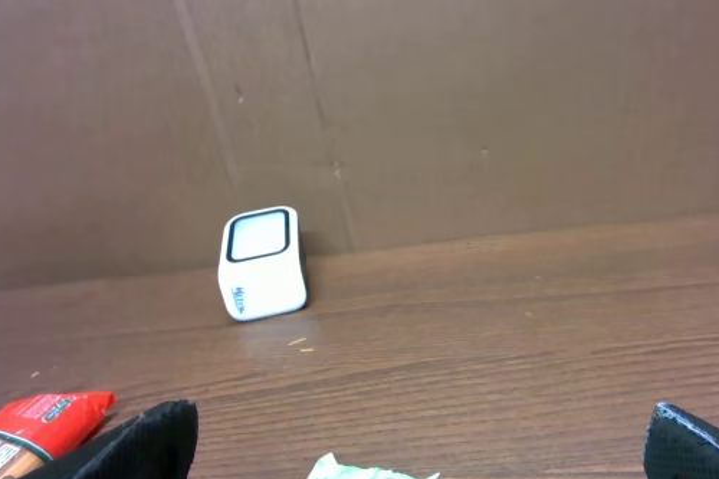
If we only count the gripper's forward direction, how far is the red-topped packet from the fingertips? About 198 mm, forward only.
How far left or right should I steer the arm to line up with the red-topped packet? Looks like 292 mm to the left.
